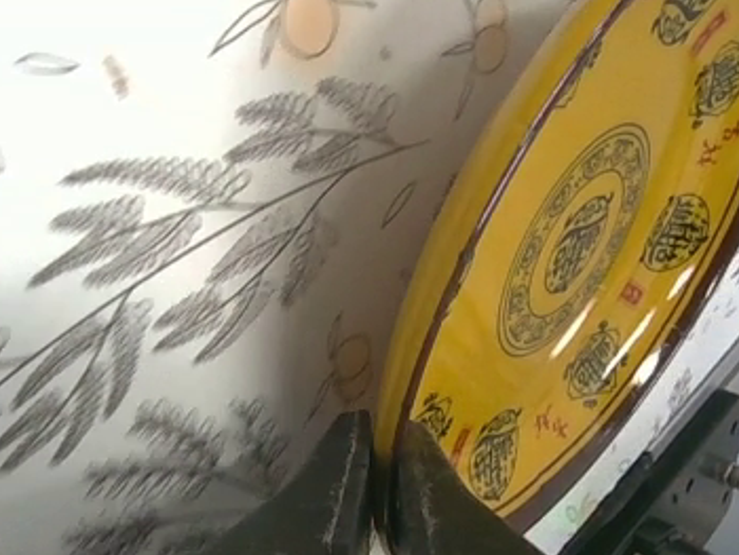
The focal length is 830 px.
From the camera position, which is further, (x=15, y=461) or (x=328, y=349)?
(x=328, y=349)

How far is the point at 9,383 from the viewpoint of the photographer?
106 millimetres

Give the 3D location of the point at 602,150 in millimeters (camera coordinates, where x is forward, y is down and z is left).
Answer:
(171, -26, -48)

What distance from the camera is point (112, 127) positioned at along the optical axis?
10.9 cm

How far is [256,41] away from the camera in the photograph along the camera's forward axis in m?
0.123

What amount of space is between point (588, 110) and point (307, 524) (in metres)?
0.101

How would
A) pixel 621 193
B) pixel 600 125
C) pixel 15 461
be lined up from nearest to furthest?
pixel 15 461, pixel 600 125, pixel 621 193

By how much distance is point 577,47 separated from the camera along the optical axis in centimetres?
11.5

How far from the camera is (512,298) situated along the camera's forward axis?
172 mm

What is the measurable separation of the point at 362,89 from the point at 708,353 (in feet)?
0.719

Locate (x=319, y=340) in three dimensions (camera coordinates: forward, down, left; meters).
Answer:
(0.147, 0.011, 0.009)

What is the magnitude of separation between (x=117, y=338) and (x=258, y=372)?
0.028 metres

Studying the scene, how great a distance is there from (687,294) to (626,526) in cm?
9.6

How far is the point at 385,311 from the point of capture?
0.158 metres

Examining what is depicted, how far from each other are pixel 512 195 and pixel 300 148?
41 mm

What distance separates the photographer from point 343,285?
0.148m

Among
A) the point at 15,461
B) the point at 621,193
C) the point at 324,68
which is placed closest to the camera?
the point at 15,461

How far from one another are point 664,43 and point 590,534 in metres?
0.170

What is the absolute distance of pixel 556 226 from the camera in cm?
17.3

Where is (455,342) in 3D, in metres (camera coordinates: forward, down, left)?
(0.161, 0.013, -0.017)

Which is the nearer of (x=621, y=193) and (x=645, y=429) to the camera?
(x=621, y=193)

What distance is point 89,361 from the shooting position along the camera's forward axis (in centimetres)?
11.4

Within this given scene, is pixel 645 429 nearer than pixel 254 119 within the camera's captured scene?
No
